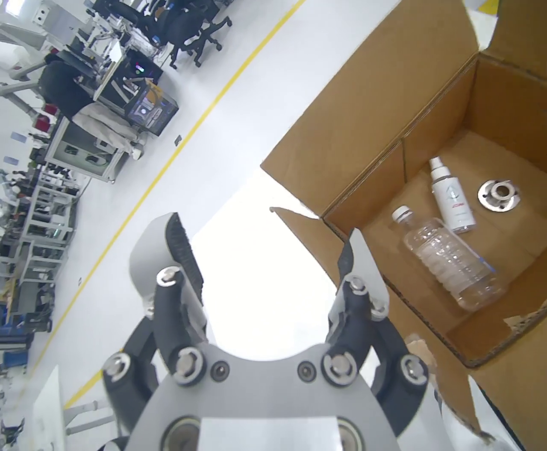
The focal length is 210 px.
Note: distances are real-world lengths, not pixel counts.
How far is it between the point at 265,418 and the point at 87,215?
15.263ft

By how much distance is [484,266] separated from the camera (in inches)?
10.20

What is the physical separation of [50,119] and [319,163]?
4000 millimetres

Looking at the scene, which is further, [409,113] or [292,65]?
[292,65]

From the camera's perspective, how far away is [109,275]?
2.43m

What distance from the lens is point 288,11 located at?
1.77 m

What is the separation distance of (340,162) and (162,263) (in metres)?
0.25

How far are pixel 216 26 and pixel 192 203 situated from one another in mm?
2146

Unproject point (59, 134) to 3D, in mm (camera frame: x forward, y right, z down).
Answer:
(2358, -2587, -1166)

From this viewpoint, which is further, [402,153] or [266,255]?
[266,255]

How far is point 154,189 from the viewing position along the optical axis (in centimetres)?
229.4

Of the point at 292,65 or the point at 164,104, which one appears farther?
the point at 164,104

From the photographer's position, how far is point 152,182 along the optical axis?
7.745 feet

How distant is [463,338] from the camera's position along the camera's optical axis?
0.25 meters

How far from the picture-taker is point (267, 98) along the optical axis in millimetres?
1626

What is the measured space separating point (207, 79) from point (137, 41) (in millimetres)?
1851

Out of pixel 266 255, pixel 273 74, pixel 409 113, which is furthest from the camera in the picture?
pixel 273 74

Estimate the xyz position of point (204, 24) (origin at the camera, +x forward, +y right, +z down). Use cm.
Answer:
(251.2, -80.7, -267.5)

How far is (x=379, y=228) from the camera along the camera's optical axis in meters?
0.39

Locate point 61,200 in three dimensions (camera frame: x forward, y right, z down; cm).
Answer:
(378.3, -402.6, -52.1)

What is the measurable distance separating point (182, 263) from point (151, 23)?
3.55m

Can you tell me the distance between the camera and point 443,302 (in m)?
0.32

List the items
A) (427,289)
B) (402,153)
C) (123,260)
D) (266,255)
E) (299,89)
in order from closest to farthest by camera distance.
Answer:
(402,153)
(427,289)
(266,255)
(299,89)
(123,260)
